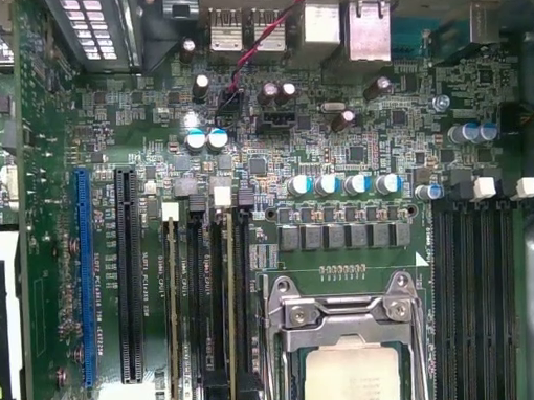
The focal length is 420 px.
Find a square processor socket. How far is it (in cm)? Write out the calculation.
Location: (348, 362)
Edges: (305, 386), (400, 382)
Span in pixels = sqrt((400 - 305)**2 + (386 - 382)**2) = 95 px
Real span ~ 4.4 cm
Depth = focal length * real span / span in pixels = 420 * 4.4 / 95 = 19.5 cm
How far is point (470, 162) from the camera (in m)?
0.19
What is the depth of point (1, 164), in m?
0.17
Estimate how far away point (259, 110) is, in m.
0.18
